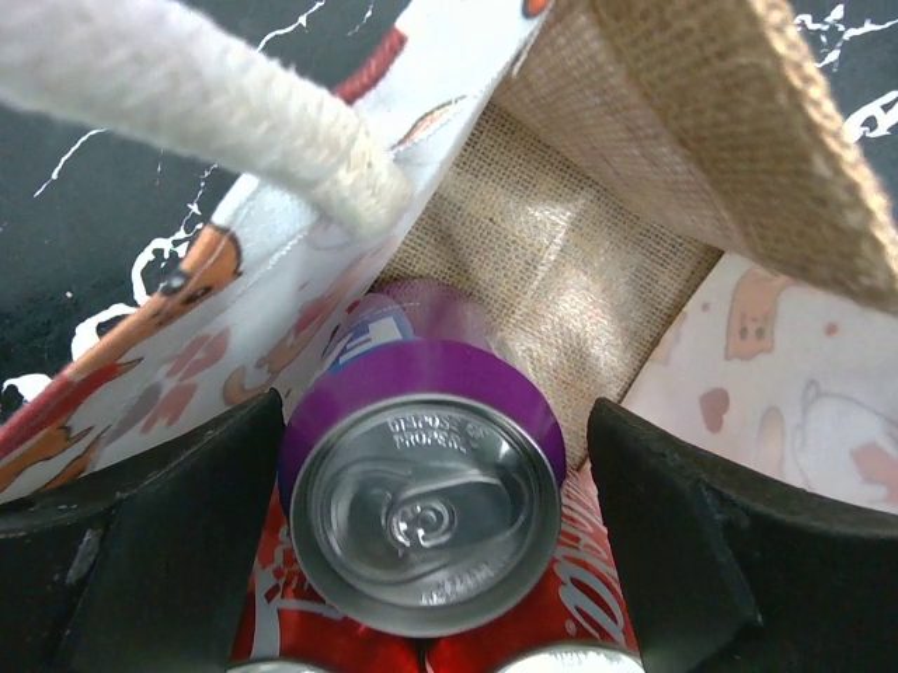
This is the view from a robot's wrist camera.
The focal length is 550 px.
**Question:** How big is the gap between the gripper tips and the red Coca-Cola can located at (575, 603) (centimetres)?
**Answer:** 5.8

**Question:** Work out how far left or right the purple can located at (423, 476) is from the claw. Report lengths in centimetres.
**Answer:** left: 0.1

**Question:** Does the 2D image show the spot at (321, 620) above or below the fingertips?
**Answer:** below

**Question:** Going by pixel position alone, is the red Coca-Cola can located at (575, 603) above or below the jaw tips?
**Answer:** below

